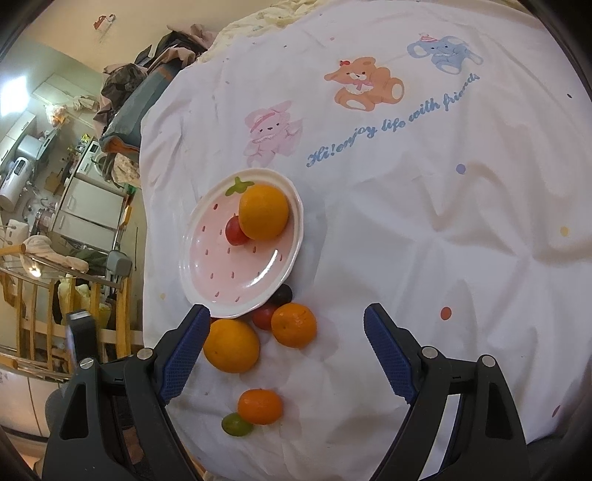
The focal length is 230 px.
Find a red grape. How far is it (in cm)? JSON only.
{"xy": [236, 230], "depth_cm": 27.3}
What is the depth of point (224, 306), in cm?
25.5
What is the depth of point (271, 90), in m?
0.360
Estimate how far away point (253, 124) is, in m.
0.351
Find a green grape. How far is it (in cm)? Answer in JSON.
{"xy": [236, 424], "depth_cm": 17.8}
